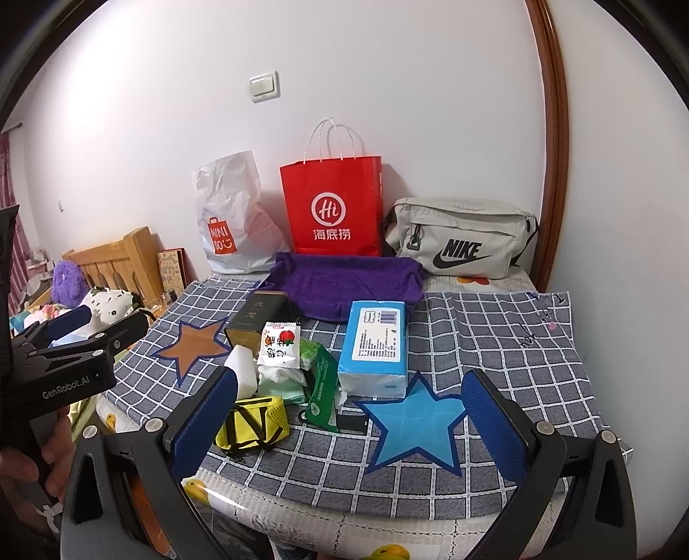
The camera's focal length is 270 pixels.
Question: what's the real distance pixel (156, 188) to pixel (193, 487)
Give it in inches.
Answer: My estimate is 40.7 inches.

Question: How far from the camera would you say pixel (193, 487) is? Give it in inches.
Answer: Maybe 8.7 inches.

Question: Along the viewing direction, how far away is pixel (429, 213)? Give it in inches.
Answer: Pixel (429, 213) sits about 22.6 inches away.

